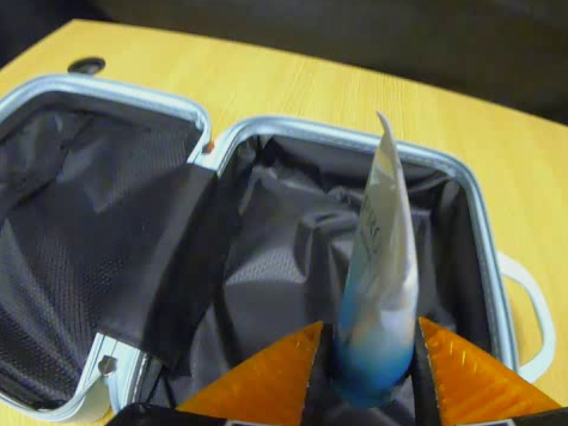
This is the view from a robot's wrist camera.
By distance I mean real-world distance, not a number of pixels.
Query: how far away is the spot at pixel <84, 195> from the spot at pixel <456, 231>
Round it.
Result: Best guess: 0.31 m.
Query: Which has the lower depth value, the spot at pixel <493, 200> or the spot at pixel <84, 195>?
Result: The nearer one is the spot at pixel <84, 195>.
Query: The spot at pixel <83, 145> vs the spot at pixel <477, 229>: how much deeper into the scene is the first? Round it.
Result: The gap is 0.04 m.
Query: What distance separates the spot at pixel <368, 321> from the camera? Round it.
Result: Somewhere near 0.10 m.
